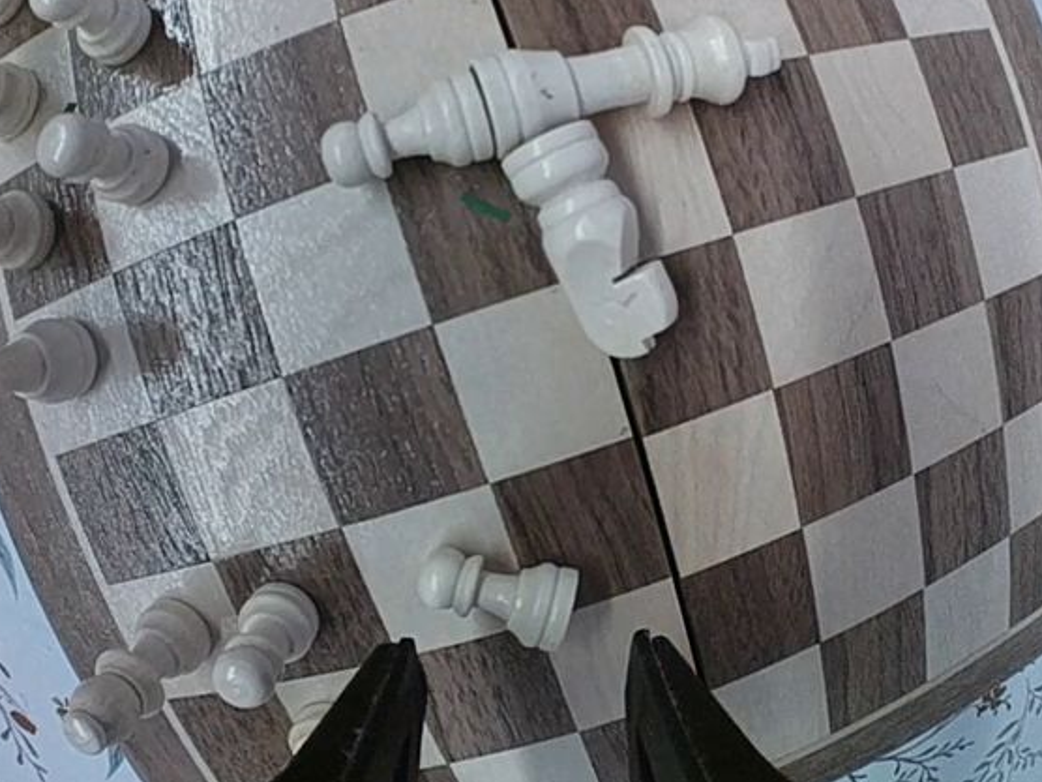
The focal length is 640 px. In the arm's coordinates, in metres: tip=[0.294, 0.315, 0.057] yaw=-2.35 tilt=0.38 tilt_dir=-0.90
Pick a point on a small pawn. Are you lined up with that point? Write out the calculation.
Small pawn: pixel (533, 599)
Spot straight below the gripper: (517, 635)
Error right in the picture ≈ 0.002 m
Error up in the picture ≈ 0.008 m
Picture right, in the arm's axes = (cos(yaw), sin(yaw)) = (cos(-2.35), sin(-2.35)) = (-0.703, -0.711)
Picture up, in the arm's axes = (-sin(yaw), cos(yaw)) = (0.711, -0.703)
Move = error right × picture right + error up × picture up = 0.002 × (-0.703, -0.711) + 0.008 × (0.711, -0.703) = (0.004, -0.007) m
Target = tip + move = (0.294, 0.315) + (0.004, -0.007) = (0.298, 0.308) m
Length of the move = √(0.004² + (-0.007)²) = 0.008 m
Lined up (within 0.02 m)? 0.008 < 0.02, so yes
